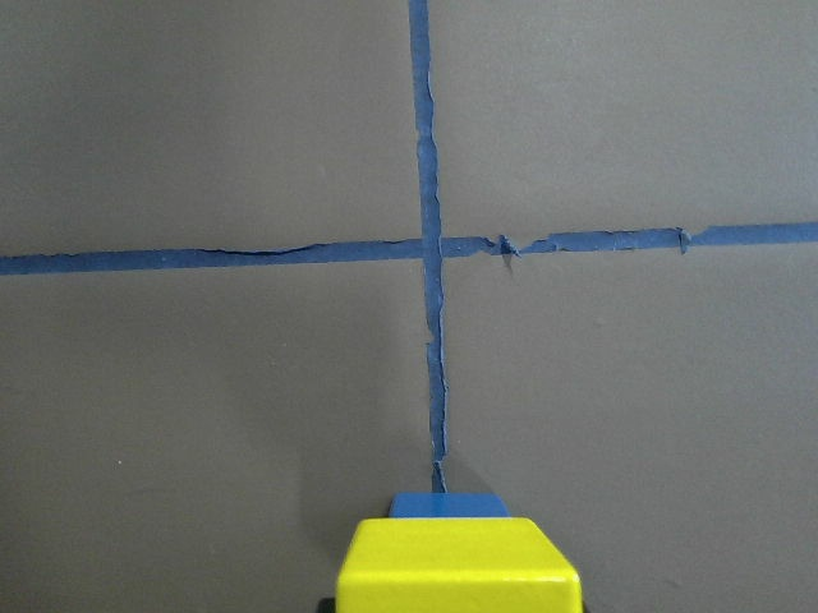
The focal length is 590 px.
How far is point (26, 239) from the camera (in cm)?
30.1
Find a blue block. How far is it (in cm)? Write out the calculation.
Position in the image: (407, 505)
Edges: (391, 505), (505, 505)
Size in pixels = 505 - 391 = 114 px
True size ~ 5.1 cm
Depth = focal length * true size / size in pixels = 590 * 5.1 / 114 = 26.4 cm
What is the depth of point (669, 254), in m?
0.296
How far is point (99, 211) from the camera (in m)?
0.302
